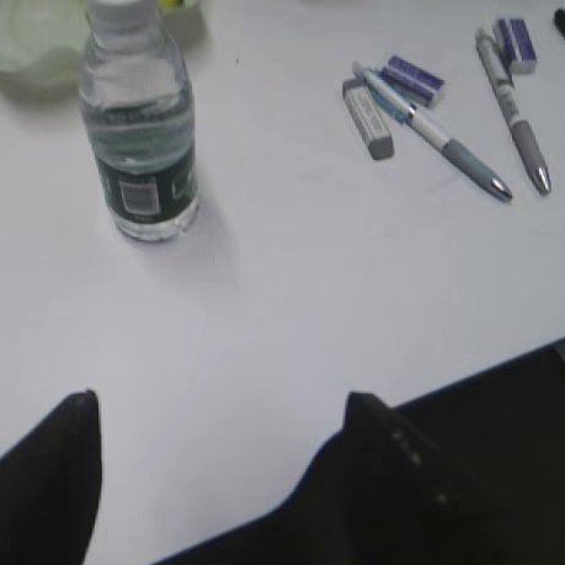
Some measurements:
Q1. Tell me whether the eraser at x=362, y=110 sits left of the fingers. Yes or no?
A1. No.

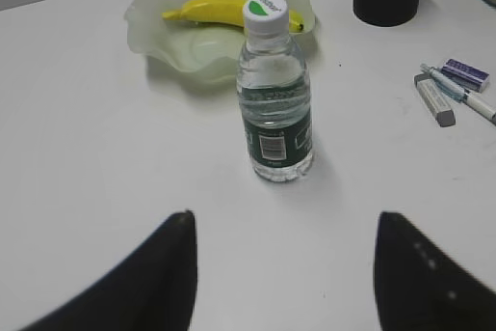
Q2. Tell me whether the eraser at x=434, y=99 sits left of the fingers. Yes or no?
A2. No.

